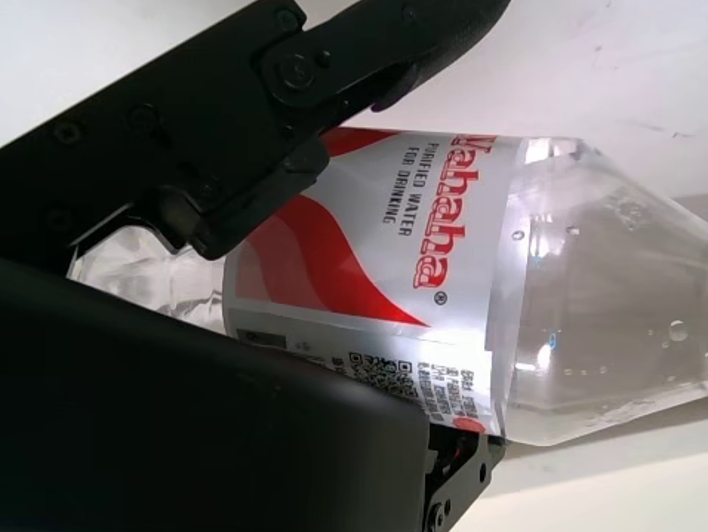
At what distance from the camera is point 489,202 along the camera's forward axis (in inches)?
3.64

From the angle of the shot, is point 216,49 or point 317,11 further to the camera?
point 317,11

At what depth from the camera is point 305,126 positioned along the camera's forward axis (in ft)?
0.28

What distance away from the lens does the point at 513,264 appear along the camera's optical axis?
89 millimetres

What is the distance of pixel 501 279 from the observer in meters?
0.09

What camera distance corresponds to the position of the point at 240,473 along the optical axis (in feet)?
0.21

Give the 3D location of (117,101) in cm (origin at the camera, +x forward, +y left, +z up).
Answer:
(7.4, 2.9, 2.1)

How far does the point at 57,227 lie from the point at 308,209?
0.04 meters

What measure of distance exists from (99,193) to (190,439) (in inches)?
1.26

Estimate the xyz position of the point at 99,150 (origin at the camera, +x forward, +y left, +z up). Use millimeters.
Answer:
(73, 31, 14)

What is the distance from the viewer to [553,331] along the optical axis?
0.09m

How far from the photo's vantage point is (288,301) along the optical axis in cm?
10.2

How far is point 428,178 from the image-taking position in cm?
9.8

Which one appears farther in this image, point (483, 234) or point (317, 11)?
point (317, 11)

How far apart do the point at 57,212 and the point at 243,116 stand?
2.6 centimetres

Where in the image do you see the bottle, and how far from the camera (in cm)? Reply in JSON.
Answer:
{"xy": [496, 295], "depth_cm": 8.9}
